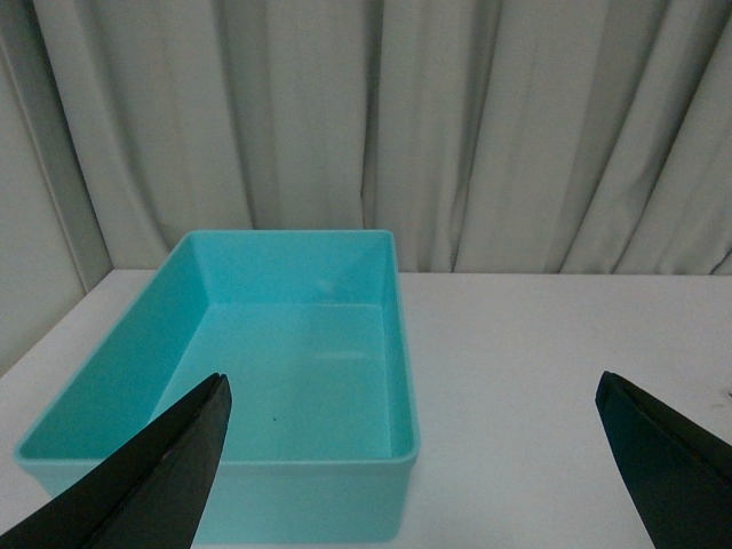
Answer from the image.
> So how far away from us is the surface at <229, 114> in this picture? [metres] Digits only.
0.50
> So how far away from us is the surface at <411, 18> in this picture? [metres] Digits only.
0.45
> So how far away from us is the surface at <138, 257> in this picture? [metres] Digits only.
0.62
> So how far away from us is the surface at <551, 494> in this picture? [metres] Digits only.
0.36
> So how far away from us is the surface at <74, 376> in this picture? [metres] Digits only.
0.32
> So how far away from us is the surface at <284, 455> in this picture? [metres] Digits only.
0.38
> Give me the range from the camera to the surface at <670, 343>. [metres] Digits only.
0.53
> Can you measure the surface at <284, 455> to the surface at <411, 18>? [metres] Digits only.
0.43
